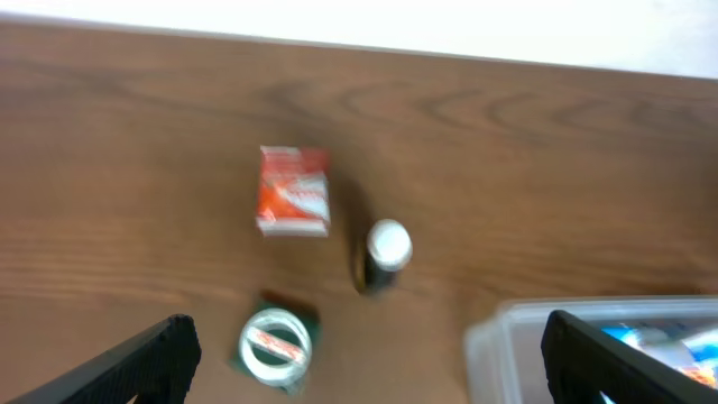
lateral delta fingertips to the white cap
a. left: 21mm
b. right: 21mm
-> b
